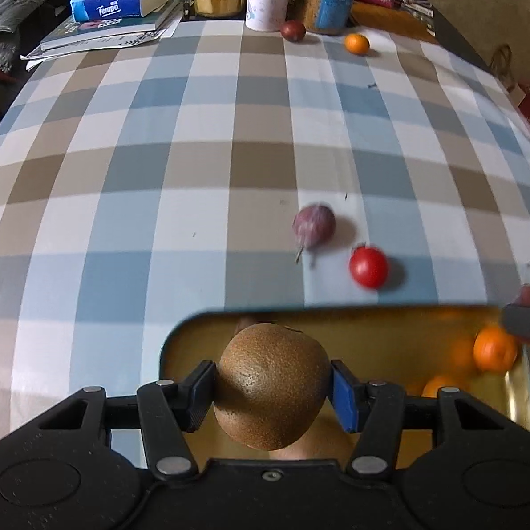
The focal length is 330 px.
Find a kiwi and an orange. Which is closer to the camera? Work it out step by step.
Kiwi: pixel (274, 372), depth ~ 12.8 cm
Orange: pixel (494, 346), depth ~ 23.8 cm
Compare the depths: 12.8 < 23.8
Answer: kiwi
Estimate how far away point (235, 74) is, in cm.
36.3
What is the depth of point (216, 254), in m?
0.274
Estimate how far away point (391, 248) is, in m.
0.294
